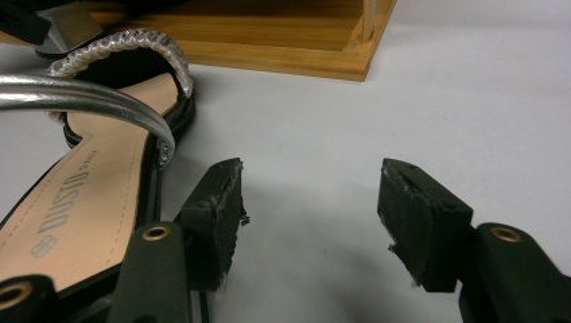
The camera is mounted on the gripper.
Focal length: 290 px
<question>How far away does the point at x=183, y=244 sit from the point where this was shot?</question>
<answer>It's 67 millimeters away.</answer>
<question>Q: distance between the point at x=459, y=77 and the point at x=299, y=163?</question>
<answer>121 millimeters or so.</answer>
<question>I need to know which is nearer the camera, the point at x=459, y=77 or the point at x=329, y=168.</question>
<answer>The point at x=329, y=168 is nearer the lens.</answer>
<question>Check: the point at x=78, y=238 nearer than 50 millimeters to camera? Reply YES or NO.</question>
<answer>NO</answer>
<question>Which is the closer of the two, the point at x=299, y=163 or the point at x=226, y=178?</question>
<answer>The point at x=226, y=178 is closer.</answer>
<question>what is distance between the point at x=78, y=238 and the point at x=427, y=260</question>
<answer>Approximately 97 millimeters.</answer>
